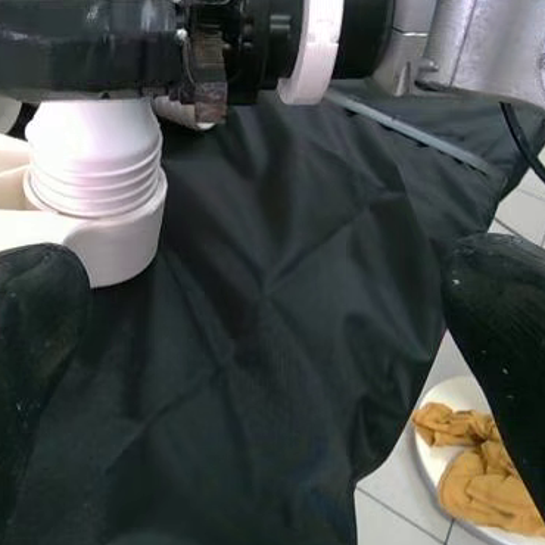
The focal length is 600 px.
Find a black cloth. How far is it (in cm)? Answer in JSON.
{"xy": [245, 379], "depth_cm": 25.5}
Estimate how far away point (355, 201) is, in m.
0.362
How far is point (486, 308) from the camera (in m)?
0.086
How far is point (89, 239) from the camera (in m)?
0.248
